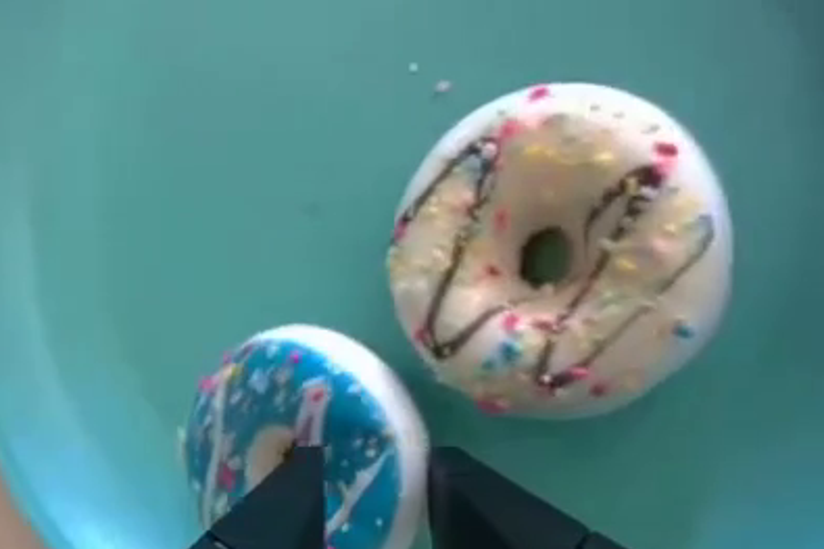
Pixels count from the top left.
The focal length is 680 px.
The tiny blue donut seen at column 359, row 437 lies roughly 0.009 metres from the fingertips.
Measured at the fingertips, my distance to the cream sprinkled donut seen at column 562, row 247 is 0.045 metres.
